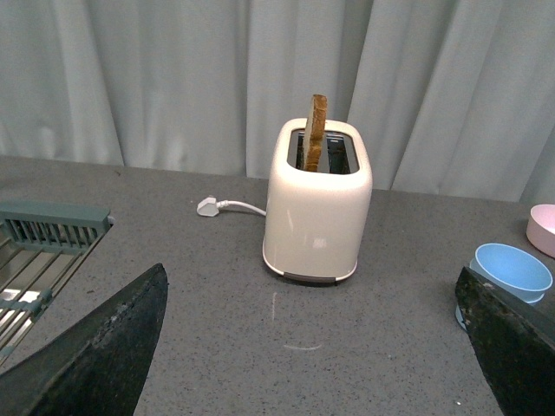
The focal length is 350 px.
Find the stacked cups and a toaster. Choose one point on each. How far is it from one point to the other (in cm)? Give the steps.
Stacked cups: at (512, 272), depth ≈ 42.9 cm
Toaster: at (317, 208), depth ≈ 40.8 cm
Offset across the image ≈ 26.0 cm
Depth offset = 42.9 − 40.8 = 2.1 cm
Straight-line distance = √(offset across the image² + depth offset²) = √(26.0² + 2.1²) = 26.1 cm
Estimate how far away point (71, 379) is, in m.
0.060
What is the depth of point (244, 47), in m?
0.613
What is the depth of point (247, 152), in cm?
70.7
